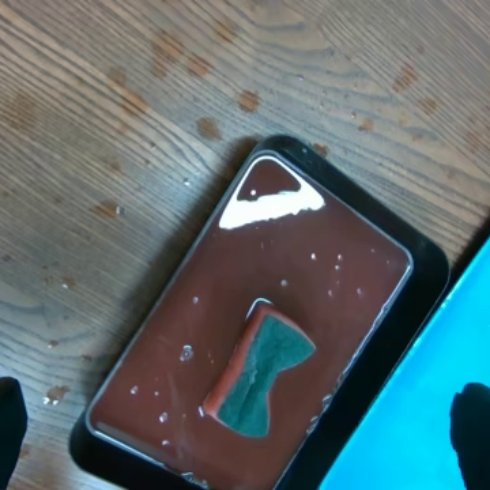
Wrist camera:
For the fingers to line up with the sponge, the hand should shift 28 mm right.
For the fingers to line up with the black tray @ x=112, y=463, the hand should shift 94 mm left.
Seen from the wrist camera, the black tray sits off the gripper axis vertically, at 215 mm down.
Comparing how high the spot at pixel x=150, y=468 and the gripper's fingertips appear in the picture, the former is lower.
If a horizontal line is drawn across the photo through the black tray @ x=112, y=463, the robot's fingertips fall above it.
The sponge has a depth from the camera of 347 mm.
